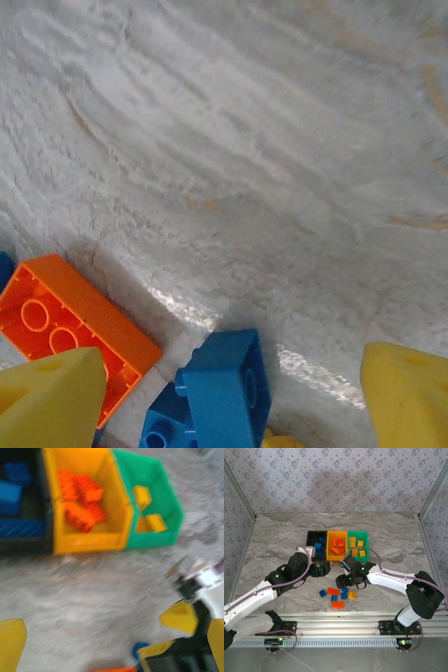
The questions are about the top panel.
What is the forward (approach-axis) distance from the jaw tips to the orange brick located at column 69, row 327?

approx. 39 mm

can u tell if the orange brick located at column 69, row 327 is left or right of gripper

left

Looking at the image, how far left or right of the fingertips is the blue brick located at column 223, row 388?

left by 3 mm

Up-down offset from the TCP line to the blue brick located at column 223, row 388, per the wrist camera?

down by 22 mm

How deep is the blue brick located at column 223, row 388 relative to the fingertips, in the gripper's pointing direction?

approx. 11 mm

